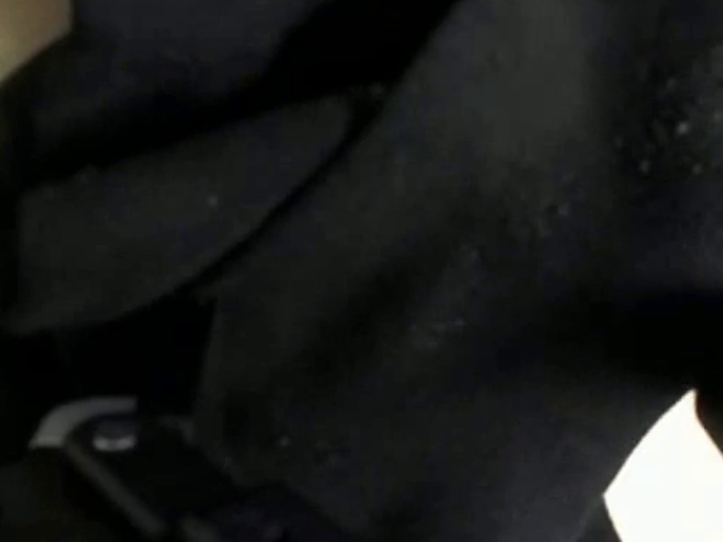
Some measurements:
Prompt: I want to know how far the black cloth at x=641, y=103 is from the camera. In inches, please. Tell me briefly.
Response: Its depth is about 5.7 inches.

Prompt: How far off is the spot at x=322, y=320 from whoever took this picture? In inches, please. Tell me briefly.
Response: Looks like 5.9 inches.

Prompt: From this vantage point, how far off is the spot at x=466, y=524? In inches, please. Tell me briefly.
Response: The depth is 6.2 inches.

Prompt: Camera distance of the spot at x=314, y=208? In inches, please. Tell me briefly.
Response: It's about 5.7 inches away.

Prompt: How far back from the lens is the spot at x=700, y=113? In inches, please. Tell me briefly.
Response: The camera is 5.7 inches from the spot at x=700, y=113.

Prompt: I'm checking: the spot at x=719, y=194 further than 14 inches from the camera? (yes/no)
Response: no

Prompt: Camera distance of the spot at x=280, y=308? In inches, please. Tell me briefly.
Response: Looks like 5.8 inches.

